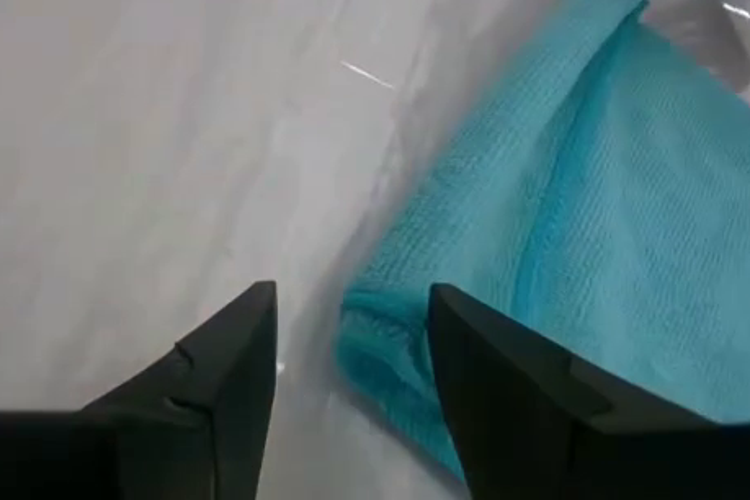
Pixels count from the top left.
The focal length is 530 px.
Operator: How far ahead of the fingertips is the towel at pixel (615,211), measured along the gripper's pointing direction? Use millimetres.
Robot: 78
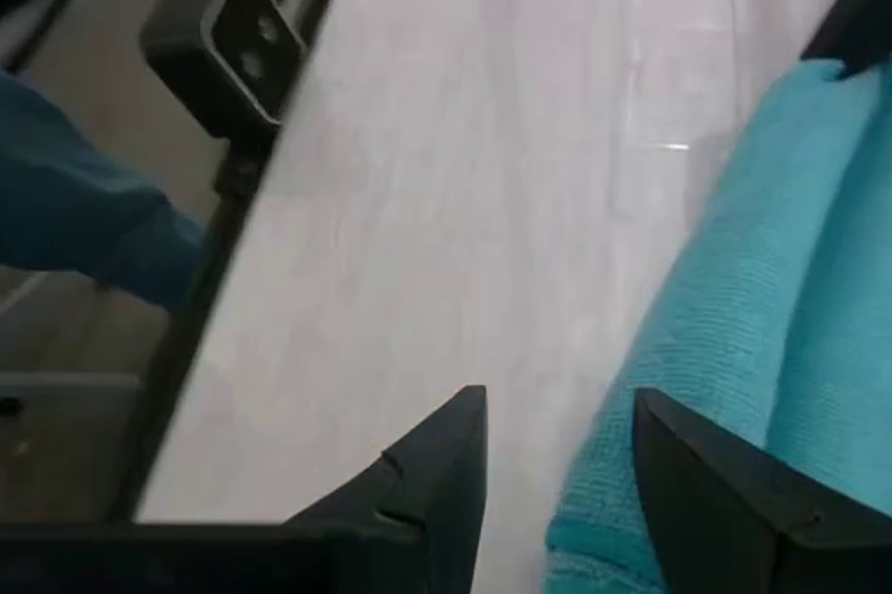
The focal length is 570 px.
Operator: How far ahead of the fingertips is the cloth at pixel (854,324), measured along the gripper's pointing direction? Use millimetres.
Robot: 51
